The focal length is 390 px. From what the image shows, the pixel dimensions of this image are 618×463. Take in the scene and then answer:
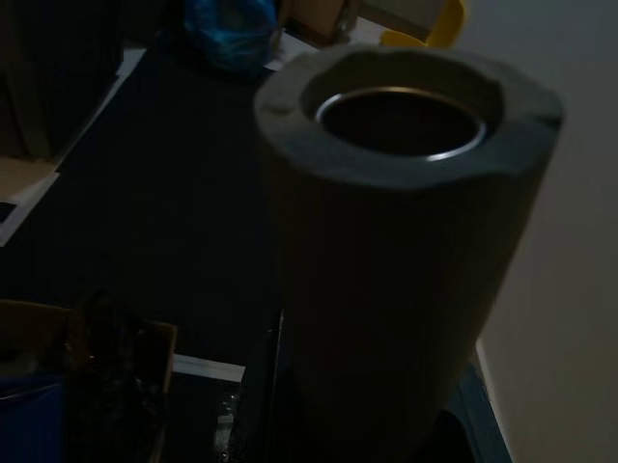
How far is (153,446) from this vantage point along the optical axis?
1.762 feet

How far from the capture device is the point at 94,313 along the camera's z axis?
528 millimetres

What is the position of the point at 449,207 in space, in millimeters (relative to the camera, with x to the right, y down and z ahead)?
(16, -3, 45)

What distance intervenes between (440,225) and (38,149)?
44.06 inches

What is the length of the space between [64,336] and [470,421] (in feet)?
2.214

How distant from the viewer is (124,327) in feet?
1.795

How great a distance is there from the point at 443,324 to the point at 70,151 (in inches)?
46.57

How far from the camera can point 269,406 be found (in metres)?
0.068

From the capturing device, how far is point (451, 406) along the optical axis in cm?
6.6

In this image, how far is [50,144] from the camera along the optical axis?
93.1cm

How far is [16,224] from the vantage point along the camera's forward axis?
856mm

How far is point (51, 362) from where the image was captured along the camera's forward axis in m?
0.599

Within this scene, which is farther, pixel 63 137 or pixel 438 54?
pixel 63 137

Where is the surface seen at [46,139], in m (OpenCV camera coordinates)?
(-0.607, -0.214, 0.909)

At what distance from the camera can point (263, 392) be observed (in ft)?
0.230

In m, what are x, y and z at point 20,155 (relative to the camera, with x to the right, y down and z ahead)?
(-0.697, -0.184, 0.950)

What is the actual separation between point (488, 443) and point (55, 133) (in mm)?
1111

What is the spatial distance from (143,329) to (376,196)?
655 millimetres

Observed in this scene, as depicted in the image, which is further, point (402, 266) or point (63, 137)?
point (63, 137)

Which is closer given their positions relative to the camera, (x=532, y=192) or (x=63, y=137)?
(x=532, y=192)
